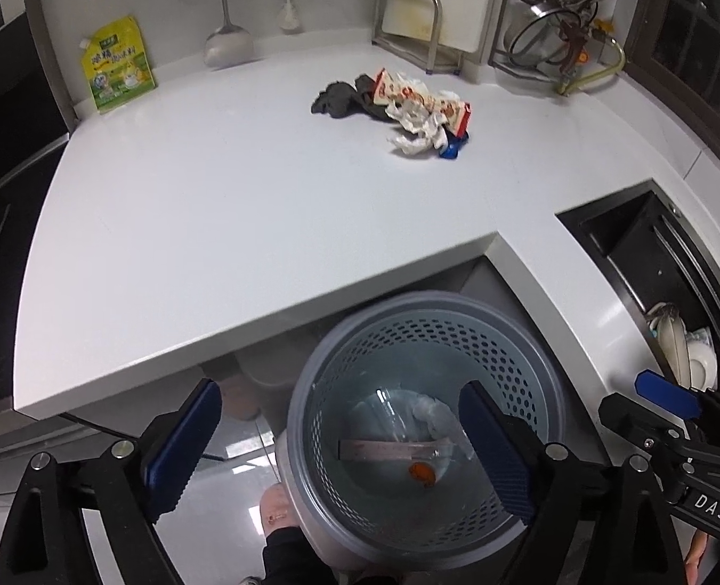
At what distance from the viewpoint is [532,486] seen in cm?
6.3

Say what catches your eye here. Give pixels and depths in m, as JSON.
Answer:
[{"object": "grey perforated bin", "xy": [426, 417], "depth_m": 0.473}, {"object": "ladle", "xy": [226, 39], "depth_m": 0.419}, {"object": "yellow-green pouch", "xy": [120, 66], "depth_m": 0.372}, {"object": "white counter", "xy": [234, 194], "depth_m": 0.289}, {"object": "metal rack", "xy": [415, 29], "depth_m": 0.472}]

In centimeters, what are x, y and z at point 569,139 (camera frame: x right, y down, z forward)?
(37.0, -26.3, 43.7)

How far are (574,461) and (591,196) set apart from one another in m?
0.426

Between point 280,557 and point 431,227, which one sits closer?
point 431,227

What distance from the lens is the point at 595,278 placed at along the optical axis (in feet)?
0.898

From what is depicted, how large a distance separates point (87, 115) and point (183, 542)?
1.166 metres

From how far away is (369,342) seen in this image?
0.353m

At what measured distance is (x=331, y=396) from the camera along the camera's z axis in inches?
14.01

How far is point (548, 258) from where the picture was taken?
0.279m

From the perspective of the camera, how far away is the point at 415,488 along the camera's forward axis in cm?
44.4

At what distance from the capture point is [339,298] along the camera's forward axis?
0.841ft

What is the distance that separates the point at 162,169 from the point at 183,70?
36.0 cm

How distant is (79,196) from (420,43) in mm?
663

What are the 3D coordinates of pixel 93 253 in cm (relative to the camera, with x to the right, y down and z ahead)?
(-26.1, -3.9, 24.1)

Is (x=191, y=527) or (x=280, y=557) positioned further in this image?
(x=191, y=527)

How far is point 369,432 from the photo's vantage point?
487 millimetres

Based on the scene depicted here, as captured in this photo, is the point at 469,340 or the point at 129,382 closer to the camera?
the point at 129,382
